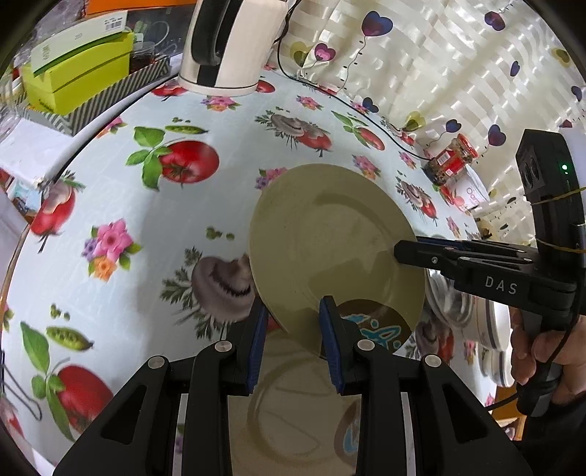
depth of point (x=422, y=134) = 18 inches
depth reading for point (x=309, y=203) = 6 inches
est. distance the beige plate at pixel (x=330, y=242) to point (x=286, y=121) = 9 inches
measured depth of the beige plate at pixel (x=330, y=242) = 6 inches
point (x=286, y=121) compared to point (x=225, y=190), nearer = point (x=225, y=190)
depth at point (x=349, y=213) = 7 inches
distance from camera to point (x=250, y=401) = 5 inches
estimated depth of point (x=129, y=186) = 7 inches
